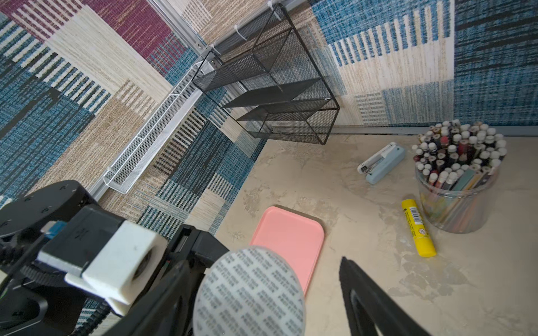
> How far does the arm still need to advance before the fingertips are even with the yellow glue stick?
~19.2 centimeters
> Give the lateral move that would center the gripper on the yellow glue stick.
right by 28.0 centimeters
